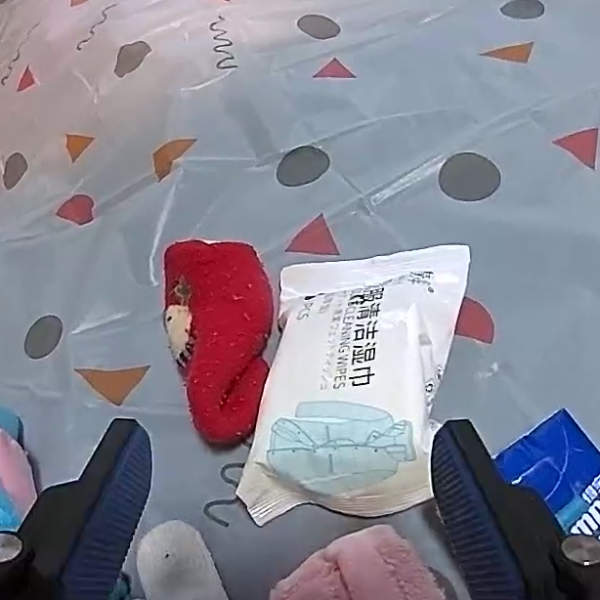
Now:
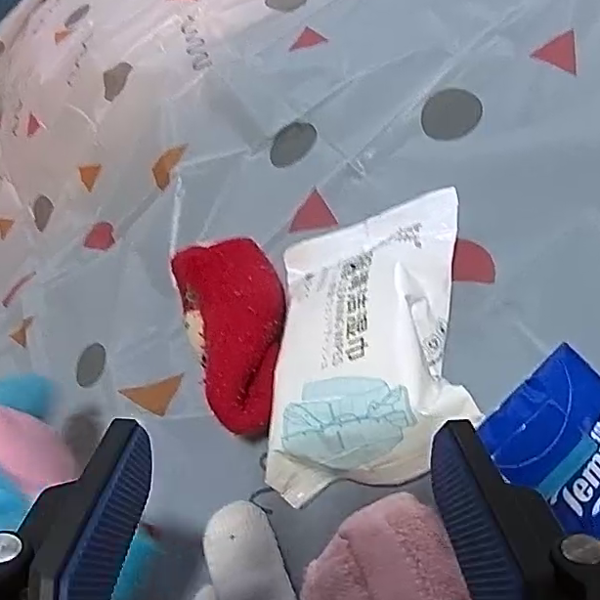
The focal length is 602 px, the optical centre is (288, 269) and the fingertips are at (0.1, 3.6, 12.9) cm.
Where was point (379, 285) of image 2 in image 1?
[390, 321]
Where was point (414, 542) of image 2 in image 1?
[403, 574]
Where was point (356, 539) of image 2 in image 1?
[345, 563]
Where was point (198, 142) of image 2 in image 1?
[207, 140]
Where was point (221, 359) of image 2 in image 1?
[211, 359]
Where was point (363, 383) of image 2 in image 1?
[365, 411]
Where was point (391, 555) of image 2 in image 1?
[380, 583]
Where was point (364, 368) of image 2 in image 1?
[368, 397]
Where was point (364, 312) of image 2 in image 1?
[373, 343]
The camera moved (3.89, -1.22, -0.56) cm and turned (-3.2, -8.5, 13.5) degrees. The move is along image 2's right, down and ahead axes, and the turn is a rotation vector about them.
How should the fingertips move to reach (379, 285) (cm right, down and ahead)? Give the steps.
Match in image 1: (390, 321)
Lens distortion: small
Corrected for the turn = (390, 321) rotated by (3.2, 8.5, -13.5) degrees = (490, 252)
Disparity in x = 490 − 379 = 111 px
Pixels from centre = 490 − 288 = 202 px
Depth = (focal length × move right − pixels from centre × move ahead) / disparity = (602 × 3.89 − 202 × (-0.56)) / 111 = (2341.78 − (-113.12)) / 111 = 2454.9 / 111 = 22.1 cm
Right of the camera = (x − centre x) × depth / focal length = (379 − 288) × 22.1 / 602 = 3.3 cm
Down from the camera = (y − centre y) × depth / focal length = (285 − 269) × 22.1 / 602 = 0.6 cm
Offset = (right, down, depth) − fingertips = (3.3, 0.6, 22.1) − (0.1, 3.6, 12.9) = (3.2, -3.0, 9.2) cm
Would closing now pinch that exact spot? no
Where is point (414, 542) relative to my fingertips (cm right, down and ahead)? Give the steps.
Match in image 1: (403, 574)
Lens distortion: noticeable, but triangulation still works here
Corrected for the turn = (403, 574) rotated by (3.2, 8.5, -13.5) degrees = (561, 500)
Disparity in x = 561 − 414 = 147 px
Pixels from centre = 561 − 288 = 273 px
Depth = (focal length × move right − pixels from centre × move ahead) / disparity = (602 × 3.89 − 273 × (-0.56)) / 147 = (2341.78 − (-152.88)) / 147 = 2494.66 / 147 = 17.0 cm
Right of the camera ≈ 3.9 cm
Down from the camera ≈ 8.4 cm
Offset = (right, down, depth) − fingertips = (3.9, 8.4, 17.0) − (0.1, 3.6, 12.9) = (3.8, 4.8, 4.1) cm
Would closing now pinch that exact spot? no
